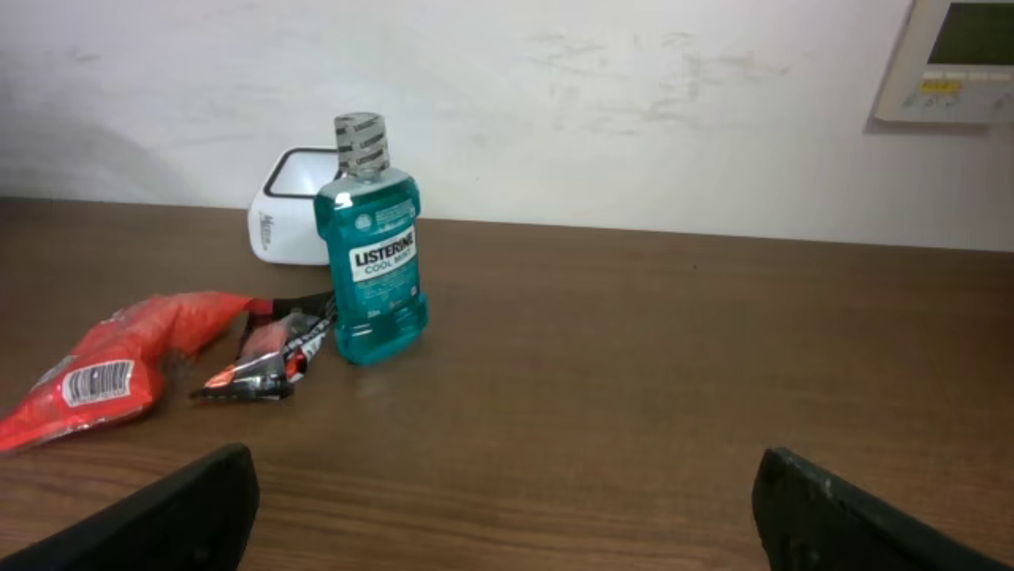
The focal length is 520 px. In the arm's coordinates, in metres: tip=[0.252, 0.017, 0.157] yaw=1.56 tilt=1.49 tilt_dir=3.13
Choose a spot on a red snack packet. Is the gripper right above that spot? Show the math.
Red snack packet: pixel (103, 386)
Spot straight below the gripper: below the image
Offset right in the image ≈ -0.229 m
Offset up in the image ≈ 0.159 m
Image right, in the arm's axes = (cos(yaw), sin(yaw)) = (cos(1.56), sin(1.56)) = (0.011, 1.000)
Image up, in the arm's axes = (-sin(yaw), cos(yaw)) = (-1.000, 0.011)
Move = offset right * image right + offset up * image up = -0.229 * (0.011, 1.000) + 0.159 * (-1.000, 0.011) = (-0.162, -0.227) m
New position = tip + move = (0.252, 0.017) + (-0.162, -0.227) = (0.090, -0.210) m
Distance to move = sqrt((-0.162)^2 + (-0.227)^2) = 0.279 m
Lined up (within 0.02 m)? 0.279 >= 0.02, so no
